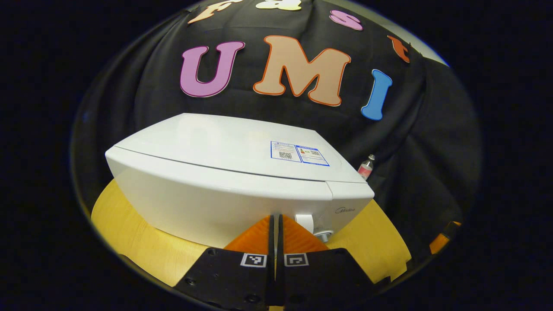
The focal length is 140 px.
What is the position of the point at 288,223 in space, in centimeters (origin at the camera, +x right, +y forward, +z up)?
(1.2, 11.8, -7.0)

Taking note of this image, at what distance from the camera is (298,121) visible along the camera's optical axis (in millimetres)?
525

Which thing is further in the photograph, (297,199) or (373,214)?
(373,214)

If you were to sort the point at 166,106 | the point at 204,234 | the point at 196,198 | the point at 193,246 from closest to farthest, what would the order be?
1. the point at 196,198
2. the point at 204,234
3. the point at 193,246
4. the point at 166,106

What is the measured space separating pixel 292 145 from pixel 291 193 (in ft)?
0.370

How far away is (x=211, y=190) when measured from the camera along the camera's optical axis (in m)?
0.110

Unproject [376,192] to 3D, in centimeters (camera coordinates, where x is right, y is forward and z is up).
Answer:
(67.0, 71.9, -25.9)

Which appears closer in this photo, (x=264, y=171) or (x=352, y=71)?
(x=264, y=171)

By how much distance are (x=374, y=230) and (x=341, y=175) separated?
0.383m

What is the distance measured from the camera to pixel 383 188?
0.693 m

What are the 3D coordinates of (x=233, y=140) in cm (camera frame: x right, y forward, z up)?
(-6.2, 19.3, 3.0)

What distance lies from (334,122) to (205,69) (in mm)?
600

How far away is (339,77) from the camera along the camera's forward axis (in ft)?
1.337

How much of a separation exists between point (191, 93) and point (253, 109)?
31.0cm

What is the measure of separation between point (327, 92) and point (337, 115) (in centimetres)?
12.0

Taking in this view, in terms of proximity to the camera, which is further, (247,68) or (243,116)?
(243,116)

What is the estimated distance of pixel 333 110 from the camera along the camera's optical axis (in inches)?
19.35

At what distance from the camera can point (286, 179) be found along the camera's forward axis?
13.7cm

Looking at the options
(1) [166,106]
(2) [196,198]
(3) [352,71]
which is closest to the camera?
(2) [196,198]

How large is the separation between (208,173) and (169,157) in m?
0.061

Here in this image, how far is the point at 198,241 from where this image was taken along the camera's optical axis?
183 millimetres

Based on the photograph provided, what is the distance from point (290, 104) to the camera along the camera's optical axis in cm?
48.8

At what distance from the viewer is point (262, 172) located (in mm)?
138
